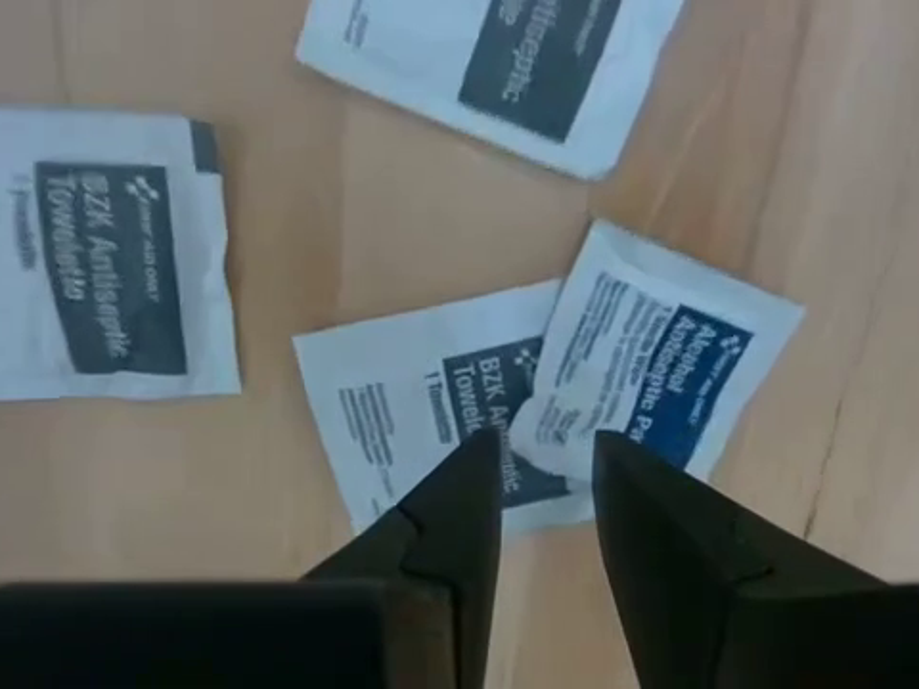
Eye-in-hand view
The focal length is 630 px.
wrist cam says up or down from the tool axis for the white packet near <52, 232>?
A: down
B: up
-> B
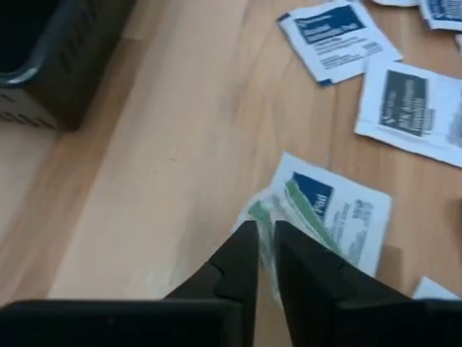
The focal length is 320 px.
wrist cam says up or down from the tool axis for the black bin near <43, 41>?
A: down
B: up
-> B
